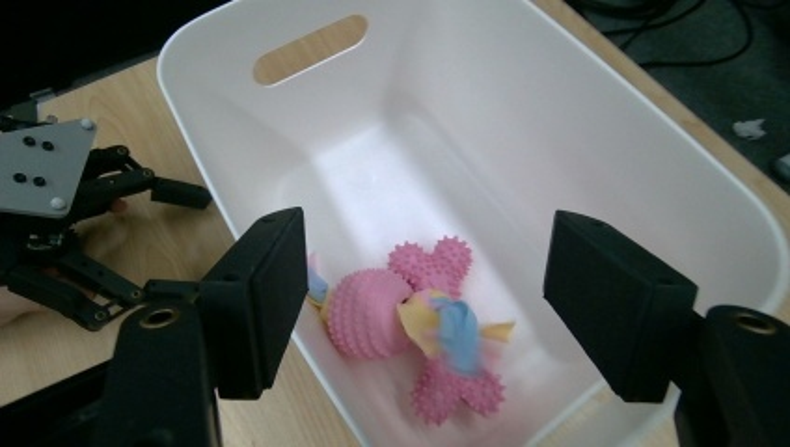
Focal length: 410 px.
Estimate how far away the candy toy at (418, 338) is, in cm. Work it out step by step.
Physical size ≈ 11.4 cm
Edges: (395, 246), (440, 422)
Size in pixels = √((440 − 395)² + (422 − 246)²) = 182 px
Distance from the camera = focal length × physical size / size in pixels = 410 × 11.4 / 182 = 25.7 cm
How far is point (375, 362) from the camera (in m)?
0.274
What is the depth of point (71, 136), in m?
0.210
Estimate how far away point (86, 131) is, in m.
0.216
